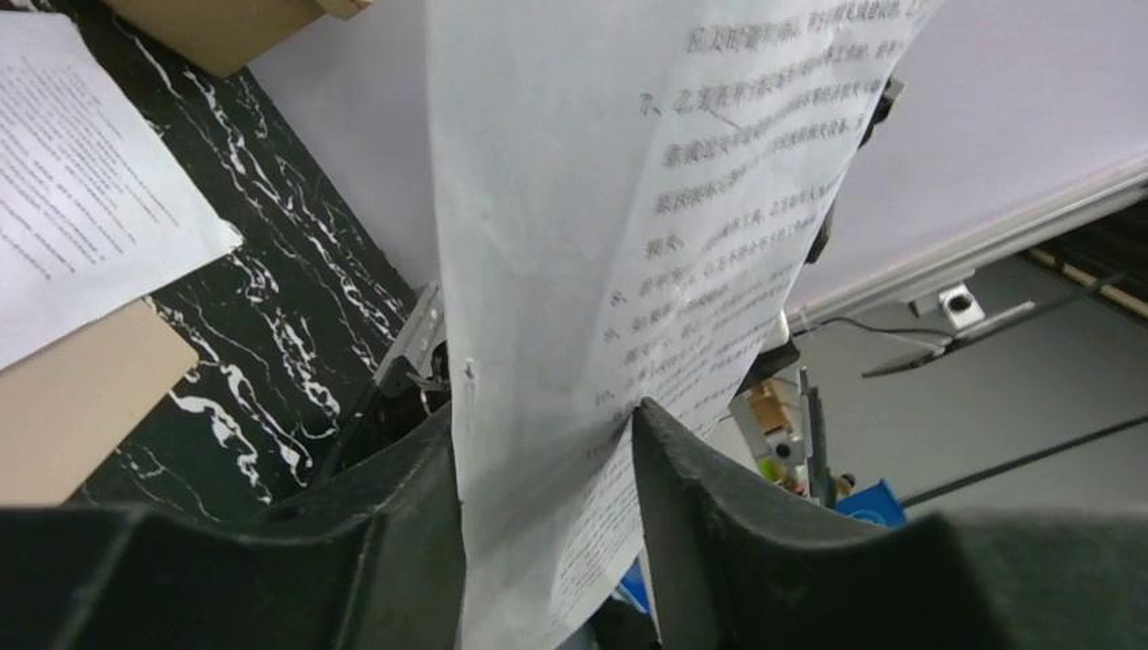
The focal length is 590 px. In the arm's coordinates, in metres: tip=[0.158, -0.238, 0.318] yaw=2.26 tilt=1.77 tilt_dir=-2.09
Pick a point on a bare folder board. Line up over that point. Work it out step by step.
Bare folder board: at (81, 392)
Going straight down, the gripper lands: left of the picture
Offset right in the picture: about -0.048 m, after correcting for the viewing angle (in raw pixels, the point is right of the landing spot)
Offset up in the picture: about 0.165 m
Picture right, in the arm's axes = (cos(yaw), sin(yaw)) = (cos(2.26), sin(2.26)) = (-0.636, 0.772)
Picture up, in the arm's axes = (-sin(yaw), cos(yaw)) = (-0.772, -0.636)
Move = offset right * picture right + offset up * picture up = -0.048 * (-0.636, 0.772) + 0.165 * (-0.772, -0.636) = (-0.097, -0.142) m
Goal = tip + move = (0.158, -0.238) + (-0.097, -0.142) = (0.061, -0.380) m
Length of the move = sqrt((-0.097)^2 + (-0.142)^2) = 0.172 m
Already lined up (within 0.02 m)? 0.172 >= 0.02, so no
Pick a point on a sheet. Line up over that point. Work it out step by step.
Sheet: at (647, 122)
Going straight down, the gripper lands: left of the picture
Offset right in the picture: about -0.055 m, after correcting for the viewing angle (in raw pixels, the point is right of the landing spot)
Offset up in the picture: about -0.030 m
Picture right, in the arm's axes = (cos(yaw), sin(yaw)) = (cos(2.26), sin(2.26)) = (-0.636, 0.772)
Picture up, in the arm's axes = (-sin(yaw), cos(yaw)) = (-0.772, -0.636)
Move = offset right * picture right + offset up * picture up = -0.055 * (-0.636, 0.772) + (-0.030) * (-0.772, -0.636) = (0.058, -0.023) m
Goal = tip + move = (0.158, -0.238) + (0.058, -0.023) = (0.216, -0.261) m
Length of the move = sqrt(0.058^2 + (-0.023)^2) = 0.062 m
Already lined up (within 0.02 m)? 0.062 >= 0.02, so no
